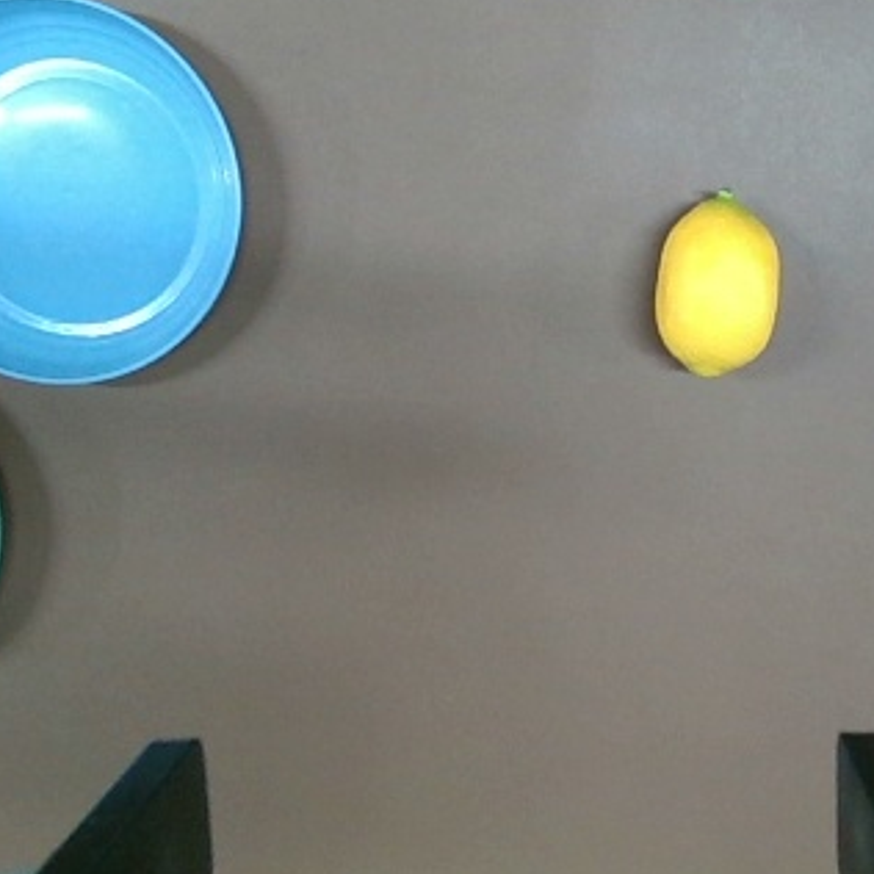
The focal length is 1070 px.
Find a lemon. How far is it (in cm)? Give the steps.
Pixel: (720, 258)
Endpoints: (717, 194), (717, 374)
Size in pixels = 374 − 194 = 180 px
Actual size ≈ 8.8 cm
Distance from the camera = focal length × actual size ÷ size in pixels = 1070 × 8.8 ÷ 180 = 52.3 cm
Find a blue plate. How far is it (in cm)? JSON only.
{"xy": [51, 203], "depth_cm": 55.8}
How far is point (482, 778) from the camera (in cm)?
61.6
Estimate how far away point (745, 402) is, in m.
0.58
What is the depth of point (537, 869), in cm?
62.5
